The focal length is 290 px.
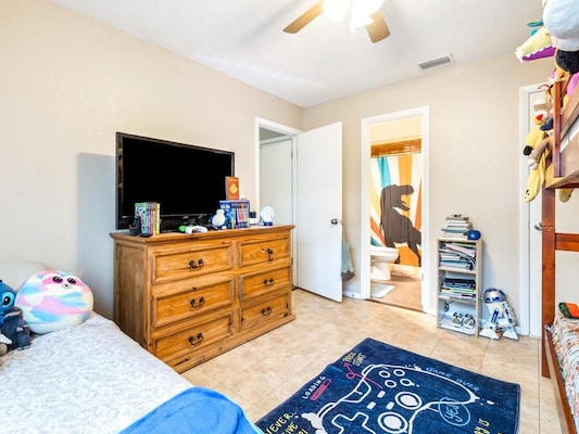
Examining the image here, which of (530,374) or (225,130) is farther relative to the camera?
(225,130)

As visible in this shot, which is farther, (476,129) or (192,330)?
(476,129)

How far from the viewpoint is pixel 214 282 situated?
2104mm

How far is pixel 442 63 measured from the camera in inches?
108

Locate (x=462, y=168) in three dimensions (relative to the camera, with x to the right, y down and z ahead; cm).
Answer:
(169, -48, 290)

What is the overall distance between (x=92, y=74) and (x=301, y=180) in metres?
2.37

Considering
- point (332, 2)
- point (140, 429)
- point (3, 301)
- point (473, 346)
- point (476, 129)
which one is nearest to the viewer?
point (140, 429)

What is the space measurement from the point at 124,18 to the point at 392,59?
221cm

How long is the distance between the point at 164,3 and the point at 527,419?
3236 mm

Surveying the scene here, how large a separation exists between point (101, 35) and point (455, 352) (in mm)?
3533

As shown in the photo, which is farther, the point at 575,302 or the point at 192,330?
the point at 575,302

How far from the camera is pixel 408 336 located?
2533 mm

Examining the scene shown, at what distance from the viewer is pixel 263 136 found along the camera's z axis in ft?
14.1

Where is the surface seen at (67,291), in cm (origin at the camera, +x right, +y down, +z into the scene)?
(-109, 37, 139)

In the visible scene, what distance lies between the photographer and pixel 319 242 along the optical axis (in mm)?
3524

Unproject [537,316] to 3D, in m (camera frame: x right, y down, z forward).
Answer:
(2.11, 0.85, 2.57)

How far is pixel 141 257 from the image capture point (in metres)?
1.77

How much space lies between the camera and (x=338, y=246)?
3.32m

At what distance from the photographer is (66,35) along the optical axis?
1.87 metres

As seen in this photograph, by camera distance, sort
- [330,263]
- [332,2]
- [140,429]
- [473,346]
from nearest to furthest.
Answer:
[140,429] → [332,2] → [473,346] → [330,263]

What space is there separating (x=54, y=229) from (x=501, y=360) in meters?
3.23

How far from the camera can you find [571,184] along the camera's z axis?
175cm

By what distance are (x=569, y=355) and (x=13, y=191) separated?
3.04m
